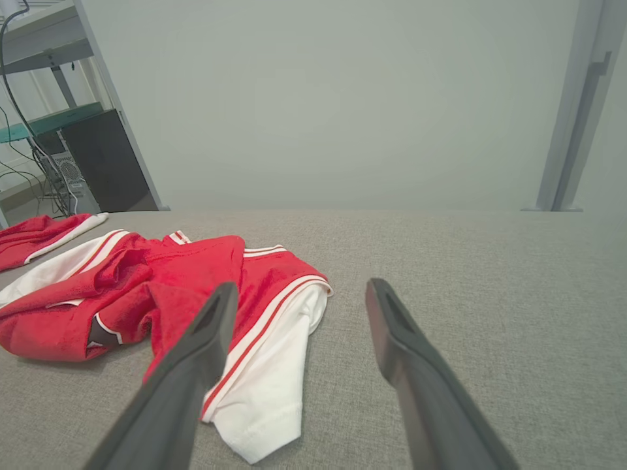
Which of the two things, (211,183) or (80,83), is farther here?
(80,83)

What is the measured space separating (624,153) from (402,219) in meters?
0.487

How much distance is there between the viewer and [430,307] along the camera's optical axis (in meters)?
0.256

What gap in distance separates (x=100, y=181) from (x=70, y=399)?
161.1 centimetres

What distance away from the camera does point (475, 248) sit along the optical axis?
329mm

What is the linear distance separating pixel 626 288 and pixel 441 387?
0.964ft

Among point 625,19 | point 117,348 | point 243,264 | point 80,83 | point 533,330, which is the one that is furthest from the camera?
point 80,83

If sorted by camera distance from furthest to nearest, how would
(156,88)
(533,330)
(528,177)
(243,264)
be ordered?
(156,88), (528,177), (243,264), (533,330)

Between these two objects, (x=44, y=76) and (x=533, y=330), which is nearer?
(x=533, y=330)

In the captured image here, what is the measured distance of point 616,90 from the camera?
0.548m

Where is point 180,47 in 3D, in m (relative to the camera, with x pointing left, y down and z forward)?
(0.290, -0.408, 0.714)

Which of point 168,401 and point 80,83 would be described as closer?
point 168,401

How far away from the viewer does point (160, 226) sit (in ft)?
1.595

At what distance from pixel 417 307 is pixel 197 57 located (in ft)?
2.356

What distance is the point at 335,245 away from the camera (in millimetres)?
362

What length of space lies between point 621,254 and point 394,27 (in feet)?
1.640

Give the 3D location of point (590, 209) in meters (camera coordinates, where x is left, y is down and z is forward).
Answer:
(-0.544, -0.050, 0.650)

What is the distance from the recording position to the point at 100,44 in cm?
75.9

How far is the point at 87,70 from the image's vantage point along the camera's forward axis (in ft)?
6.221

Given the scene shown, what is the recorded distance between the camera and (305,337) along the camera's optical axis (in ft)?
0.740

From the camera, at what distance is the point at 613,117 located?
56.8cm

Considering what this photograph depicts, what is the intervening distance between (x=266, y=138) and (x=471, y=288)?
0.610 meters

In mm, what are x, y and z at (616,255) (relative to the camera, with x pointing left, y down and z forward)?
(-277, 19, 298)
